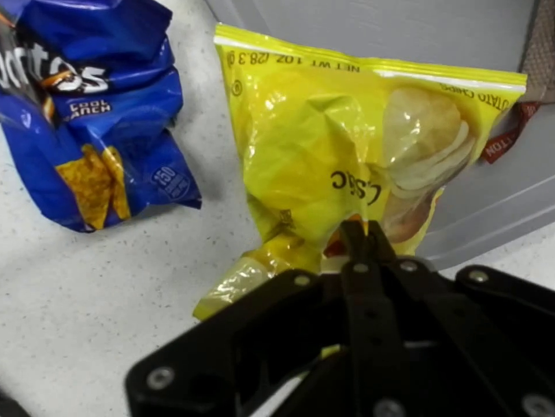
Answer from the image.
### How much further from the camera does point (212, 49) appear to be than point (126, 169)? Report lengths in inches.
1.3

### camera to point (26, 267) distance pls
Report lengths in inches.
11.7

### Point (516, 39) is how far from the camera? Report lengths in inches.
8.9

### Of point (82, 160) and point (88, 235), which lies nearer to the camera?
point (82, 160)

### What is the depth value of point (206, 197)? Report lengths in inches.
10.7

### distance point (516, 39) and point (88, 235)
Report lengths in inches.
11.2

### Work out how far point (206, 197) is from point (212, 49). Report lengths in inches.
3.6

